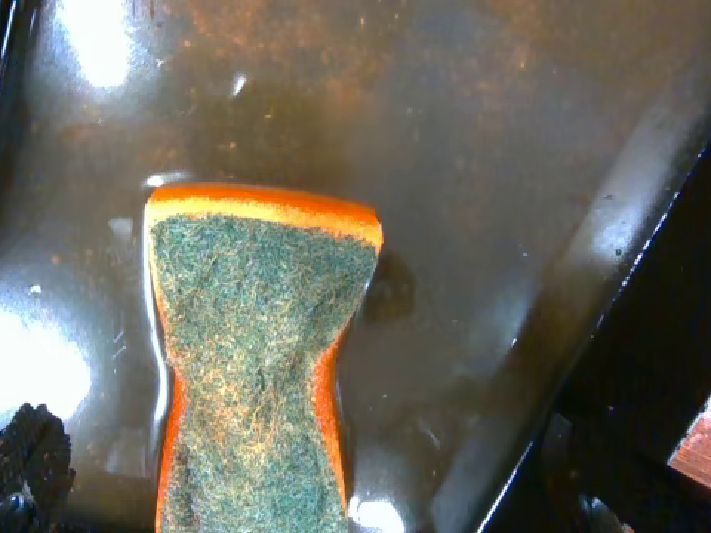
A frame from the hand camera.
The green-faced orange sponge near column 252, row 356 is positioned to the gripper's left.
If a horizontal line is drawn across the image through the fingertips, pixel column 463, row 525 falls below it.
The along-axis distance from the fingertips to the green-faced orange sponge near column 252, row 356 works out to 2.9 cm.
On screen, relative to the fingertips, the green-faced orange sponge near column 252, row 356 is higher.
